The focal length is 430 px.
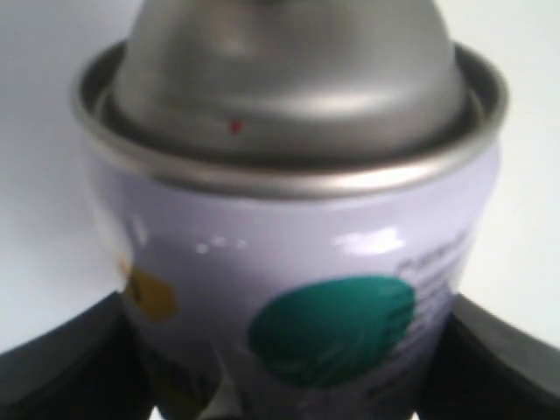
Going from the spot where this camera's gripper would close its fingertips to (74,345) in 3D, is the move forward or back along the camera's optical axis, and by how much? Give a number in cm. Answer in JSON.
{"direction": "back", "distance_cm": 4.2}

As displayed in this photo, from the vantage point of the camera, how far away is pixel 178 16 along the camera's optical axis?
17.8 cm

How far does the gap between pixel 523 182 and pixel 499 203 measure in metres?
0.023

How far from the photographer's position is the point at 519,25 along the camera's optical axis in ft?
0.837

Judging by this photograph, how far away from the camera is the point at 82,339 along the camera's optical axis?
0.263 ft

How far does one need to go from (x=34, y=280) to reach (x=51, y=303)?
1.1 centimetres

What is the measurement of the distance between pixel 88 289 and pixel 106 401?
10.4 cm

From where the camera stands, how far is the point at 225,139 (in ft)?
0.579

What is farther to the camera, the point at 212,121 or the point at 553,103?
the point at 553,103

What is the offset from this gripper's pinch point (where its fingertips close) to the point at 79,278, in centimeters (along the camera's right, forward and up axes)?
(-8.2, 5.5, -0.1)

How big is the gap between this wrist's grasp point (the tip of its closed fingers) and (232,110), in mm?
93

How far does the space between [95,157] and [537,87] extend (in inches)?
10.02

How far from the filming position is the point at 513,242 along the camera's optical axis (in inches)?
10.73

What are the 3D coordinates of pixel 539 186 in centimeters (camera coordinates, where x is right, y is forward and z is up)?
(16.5, 27.6, 0.4)

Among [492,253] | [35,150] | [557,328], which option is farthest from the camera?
[557,328]

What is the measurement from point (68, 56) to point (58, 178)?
0.153ft

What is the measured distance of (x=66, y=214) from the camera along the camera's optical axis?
0.171 metres

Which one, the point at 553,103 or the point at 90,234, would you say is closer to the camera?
the point at 90,234

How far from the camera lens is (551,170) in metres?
0.279

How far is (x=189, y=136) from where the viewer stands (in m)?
0.176

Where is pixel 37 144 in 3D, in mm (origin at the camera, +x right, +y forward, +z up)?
(-91, 164, 18)

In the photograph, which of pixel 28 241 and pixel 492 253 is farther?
pixel 492 253

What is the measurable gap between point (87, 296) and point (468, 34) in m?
0.233

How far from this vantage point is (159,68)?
0.178 meters

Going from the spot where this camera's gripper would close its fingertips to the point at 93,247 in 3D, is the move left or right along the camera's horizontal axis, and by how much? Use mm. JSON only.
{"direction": "left", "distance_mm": 77}

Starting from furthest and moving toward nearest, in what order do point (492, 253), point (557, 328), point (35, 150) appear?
point (557, 328) → point (492, 253) → point (35, 150)

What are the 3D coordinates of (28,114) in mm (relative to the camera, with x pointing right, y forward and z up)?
(-93, 162, 29)
